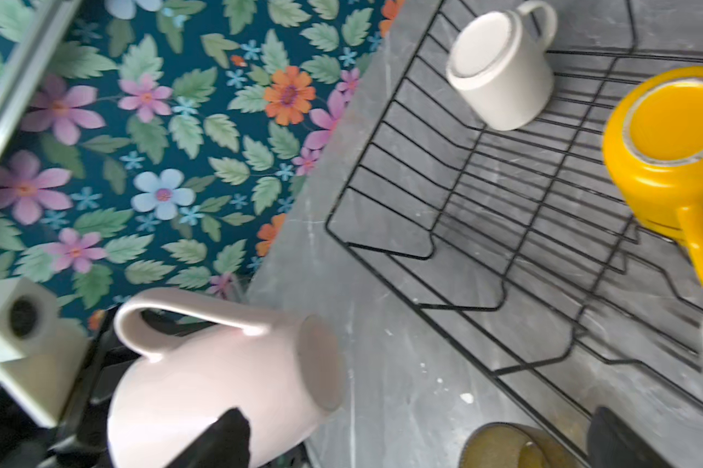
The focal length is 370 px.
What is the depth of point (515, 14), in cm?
34.4
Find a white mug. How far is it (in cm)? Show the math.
Location: (501, 75)
Endpoints: (448, 61), (549, 66)
Span in pixels = sqrt((549 - 448)**2 + (66 - 61)**2) = 101 px
Physical span ~ 10.0 cm
Distance from the camera = focal length * physical span / span in pixels = 370 * 10.0 / 101 = 36.6 cm
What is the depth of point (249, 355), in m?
0.19
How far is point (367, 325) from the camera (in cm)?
47.9
